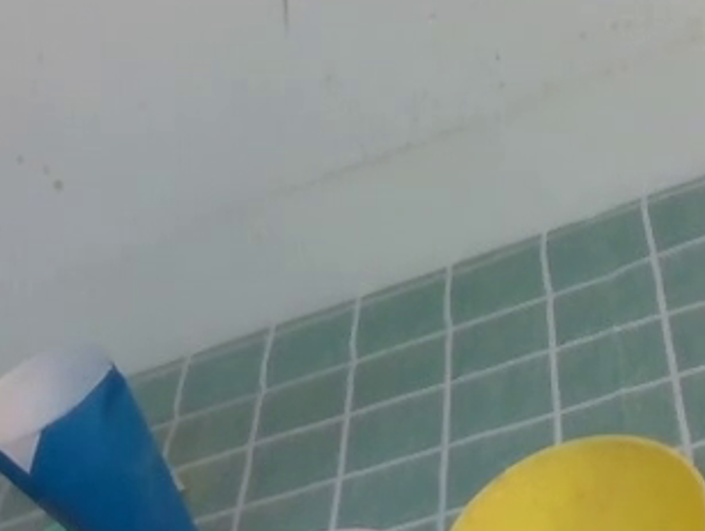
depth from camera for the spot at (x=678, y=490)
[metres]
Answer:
The depth is 0.367 metres.
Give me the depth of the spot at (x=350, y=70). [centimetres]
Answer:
58.2 centimetres.
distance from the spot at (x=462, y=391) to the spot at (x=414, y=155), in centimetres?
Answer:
They're about 11.4 centimetres apart.
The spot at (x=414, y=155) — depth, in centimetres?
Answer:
Estimated at 60.1 centimetres.
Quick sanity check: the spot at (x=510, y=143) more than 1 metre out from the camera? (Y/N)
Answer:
N
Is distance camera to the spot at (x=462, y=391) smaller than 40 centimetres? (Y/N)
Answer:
N
